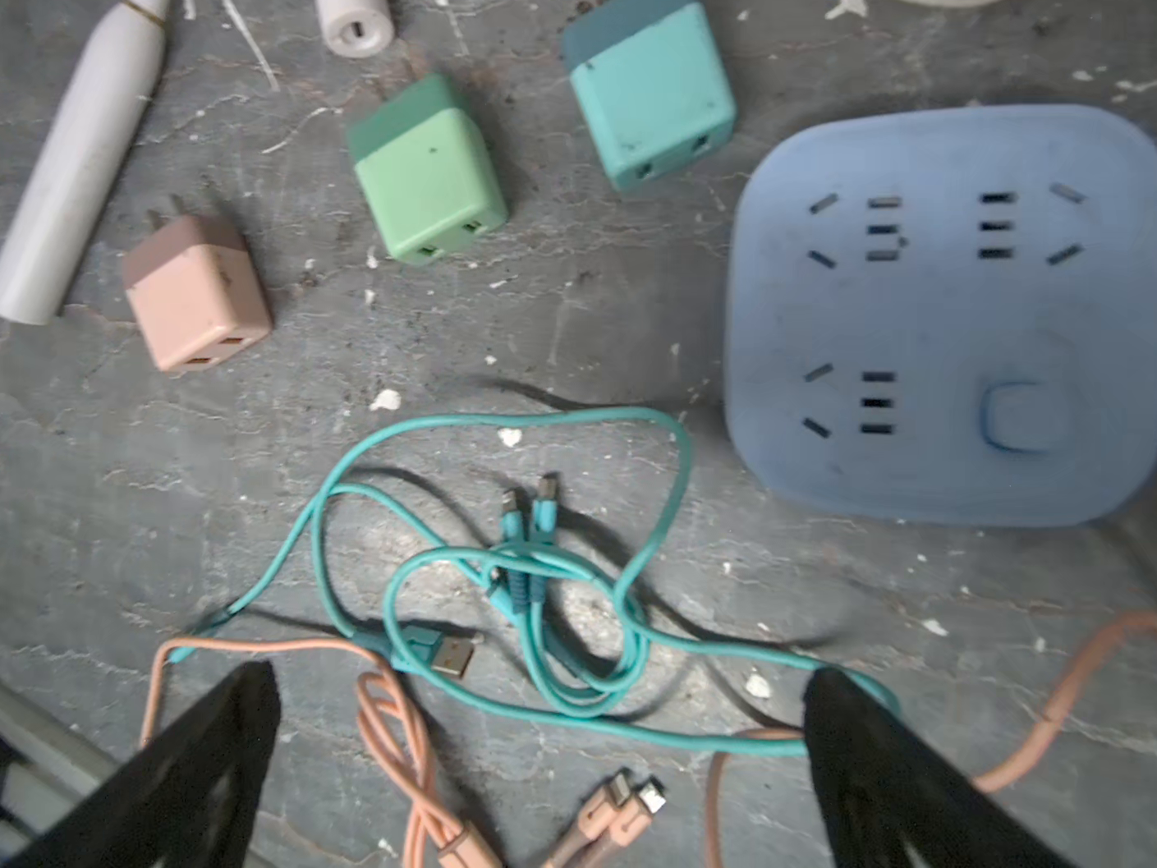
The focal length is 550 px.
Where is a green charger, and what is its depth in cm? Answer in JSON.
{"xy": [420, 151], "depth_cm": 17.9}
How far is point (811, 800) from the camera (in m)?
0.177
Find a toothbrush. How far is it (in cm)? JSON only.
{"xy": [102, 103], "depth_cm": 22.1}
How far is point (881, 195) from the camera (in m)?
0.143
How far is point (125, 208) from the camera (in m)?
0.246
